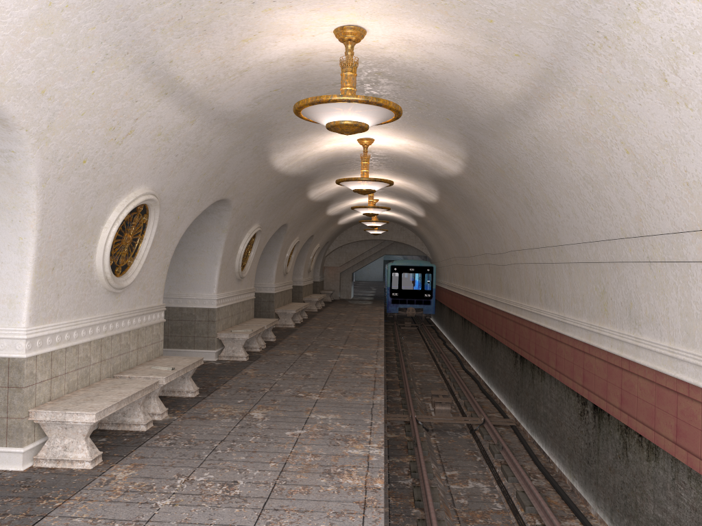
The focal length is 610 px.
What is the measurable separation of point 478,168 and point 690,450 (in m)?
5.55

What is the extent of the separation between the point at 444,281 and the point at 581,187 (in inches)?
734

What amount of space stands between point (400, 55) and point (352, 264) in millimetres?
25304

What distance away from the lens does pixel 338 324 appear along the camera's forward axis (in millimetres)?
18604

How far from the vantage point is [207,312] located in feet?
37.0

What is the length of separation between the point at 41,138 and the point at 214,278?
675 centimetres

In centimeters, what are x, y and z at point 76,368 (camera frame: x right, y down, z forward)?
(-278, 107, 616)

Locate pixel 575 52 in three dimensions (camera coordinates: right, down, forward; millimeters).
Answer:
(1650, -1549, 4467)

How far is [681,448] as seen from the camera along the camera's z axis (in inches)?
199

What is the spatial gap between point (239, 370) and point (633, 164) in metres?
7.24

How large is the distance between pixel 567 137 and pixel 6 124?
4777 millimetres

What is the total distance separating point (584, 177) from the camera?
20.1ft

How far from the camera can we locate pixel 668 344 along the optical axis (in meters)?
5.27

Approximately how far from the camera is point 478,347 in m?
16.5

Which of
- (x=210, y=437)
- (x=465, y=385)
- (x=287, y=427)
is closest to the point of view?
(x=210, y=437)

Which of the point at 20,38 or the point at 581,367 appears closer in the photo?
the point at 20,38

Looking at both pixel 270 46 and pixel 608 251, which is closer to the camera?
pixel 270 46

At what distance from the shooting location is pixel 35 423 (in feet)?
17.9

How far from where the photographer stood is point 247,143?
838 centimetres

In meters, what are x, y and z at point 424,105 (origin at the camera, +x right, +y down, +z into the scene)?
(0.93, -2.01, 7.74)

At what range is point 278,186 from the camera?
39.2 ft

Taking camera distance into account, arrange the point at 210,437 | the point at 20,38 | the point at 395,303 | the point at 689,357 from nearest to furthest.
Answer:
the point at 20,38
the point at 689,357
the point at 210,437
the point at 395,303

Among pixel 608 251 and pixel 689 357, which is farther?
pixel 608 251
